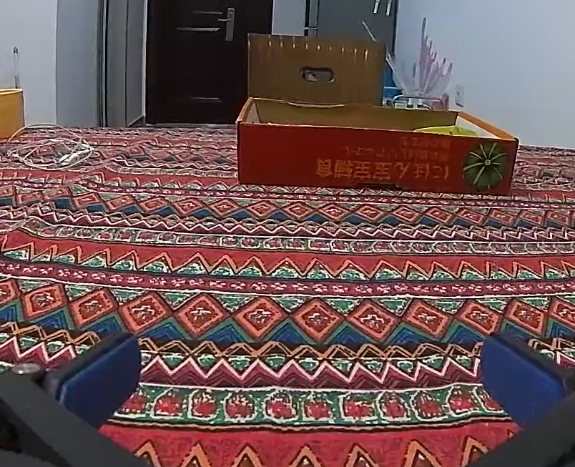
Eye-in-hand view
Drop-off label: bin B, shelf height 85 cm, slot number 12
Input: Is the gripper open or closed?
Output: It is open.
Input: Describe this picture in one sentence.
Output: A gripper with blue pads faces a colourful zigzag-patterned cloth with an open red cardboard box on it, and a dark door stands in the background.
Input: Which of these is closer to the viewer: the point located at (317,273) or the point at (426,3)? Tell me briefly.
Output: The point located at (317,273), by the look of it.
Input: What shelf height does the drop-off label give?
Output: 85 cm
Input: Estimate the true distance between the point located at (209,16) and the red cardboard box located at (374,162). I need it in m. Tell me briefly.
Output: ~4.57 metres
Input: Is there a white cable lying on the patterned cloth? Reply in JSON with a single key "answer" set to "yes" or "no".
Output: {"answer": "yes"}
